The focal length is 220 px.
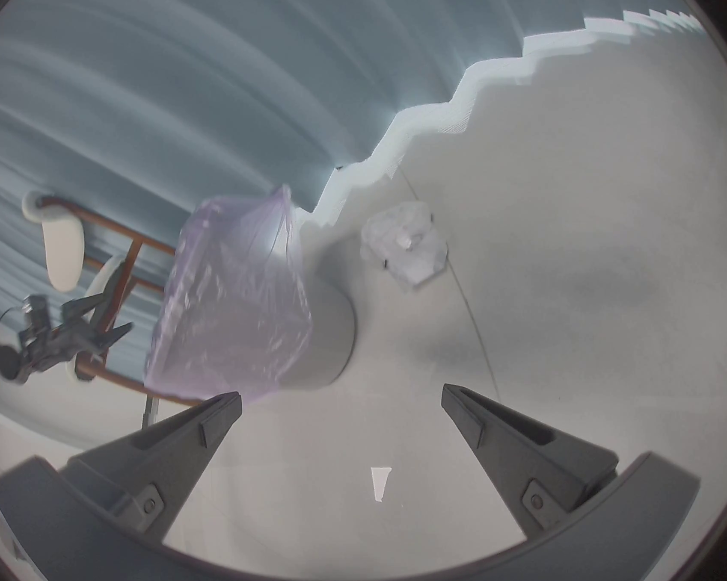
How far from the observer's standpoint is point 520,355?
0.17 metres

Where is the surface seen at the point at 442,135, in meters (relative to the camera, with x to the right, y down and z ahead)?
(0.147, -0.277, 0.336)

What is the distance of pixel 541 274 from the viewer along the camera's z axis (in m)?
0.18

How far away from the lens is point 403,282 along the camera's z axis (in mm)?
255

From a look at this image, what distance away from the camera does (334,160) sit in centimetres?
47.9

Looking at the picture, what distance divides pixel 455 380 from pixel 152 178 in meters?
0.70

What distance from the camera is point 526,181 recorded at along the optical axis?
0.22 metres

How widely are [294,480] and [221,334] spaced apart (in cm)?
30.8

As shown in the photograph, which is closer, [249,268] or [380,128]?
[249,268]

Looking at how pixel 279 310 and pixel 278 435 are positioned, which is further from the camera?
pixel 278 435

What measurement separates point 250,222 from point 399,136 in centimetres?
41.2

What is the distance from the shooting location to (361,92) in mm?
335

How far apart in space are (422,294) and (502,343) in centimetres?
11.1

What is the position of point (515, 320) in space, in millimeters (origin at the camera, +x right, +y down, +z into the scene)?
(146, 29, 188)

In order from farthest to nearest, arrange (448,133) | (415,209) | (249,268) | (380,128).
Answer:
(380,128), (448,133), (415,209), (249,268)

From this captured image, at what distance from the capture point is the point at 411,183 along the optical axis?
1.150ft

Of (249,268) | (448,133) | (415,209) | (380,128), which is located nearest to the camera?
(249,268)

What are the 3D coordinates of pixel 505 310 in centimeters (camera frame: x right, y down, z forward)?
(14.1, 2.0, 19.7)

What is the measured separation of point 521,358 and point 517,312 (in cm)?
4.4

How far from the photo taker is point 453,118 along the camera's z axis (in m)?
0.33

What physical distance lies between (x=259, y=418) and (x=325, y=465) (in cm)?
22.4

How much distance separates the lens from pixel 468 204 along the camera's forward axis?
0.27 m

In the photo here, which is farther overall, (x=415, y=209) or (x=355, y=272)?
(x=355, y=272)
